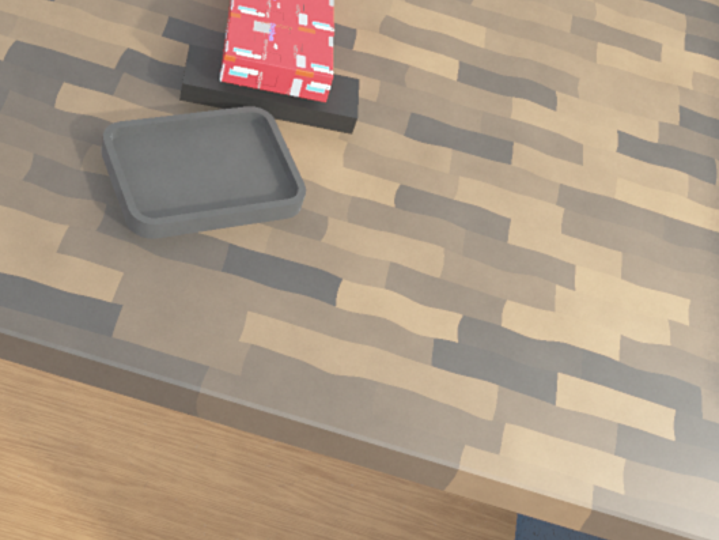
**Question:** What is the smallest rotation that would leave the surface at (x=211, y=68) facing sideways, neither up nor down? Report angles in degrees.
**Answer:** Approximately 90 degrees.

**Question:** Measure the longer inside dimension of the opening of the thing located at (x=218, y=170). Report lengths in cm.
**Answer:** Approximately 11 cm.

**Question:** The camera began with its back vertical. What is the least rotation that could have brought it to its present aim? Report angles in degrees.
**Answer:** Approximately 49 degrees.

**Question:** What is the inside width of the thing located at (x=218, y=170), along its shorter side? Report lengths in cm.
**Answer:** Approximately 8 cm.

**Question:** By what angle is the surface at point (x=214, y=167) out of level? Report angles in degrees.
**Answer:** Approximately 0 degrees.

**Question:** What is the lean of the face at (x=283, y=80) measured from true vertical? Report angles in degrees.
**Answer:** Approximately 9 degrees.

